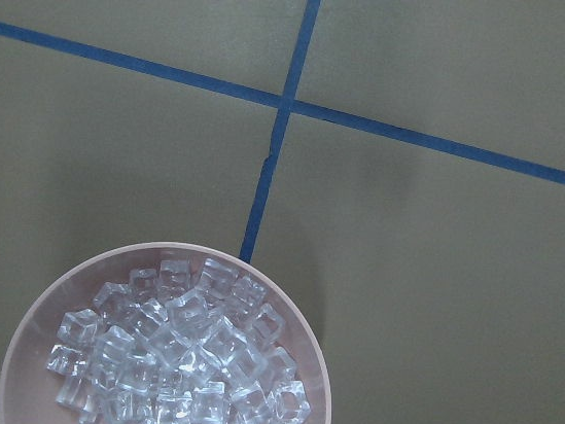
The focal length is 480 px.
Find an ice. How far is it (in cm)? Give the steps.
Pixel: (78, 328)
Opposite edges: (71, 346), (86, 309)
Apparent span = √((86 - 71)² + (346 - 309)²) = 40 px
True span ≈ 2.8 cm
Distance from the camera = focal length × true span / apparent span = 480 × 2.8 / 40 = 33.6 cm
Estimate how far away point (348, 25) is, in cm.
37.6
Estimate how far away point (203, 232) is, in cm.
38.3
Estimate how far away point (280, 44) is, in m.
0.377
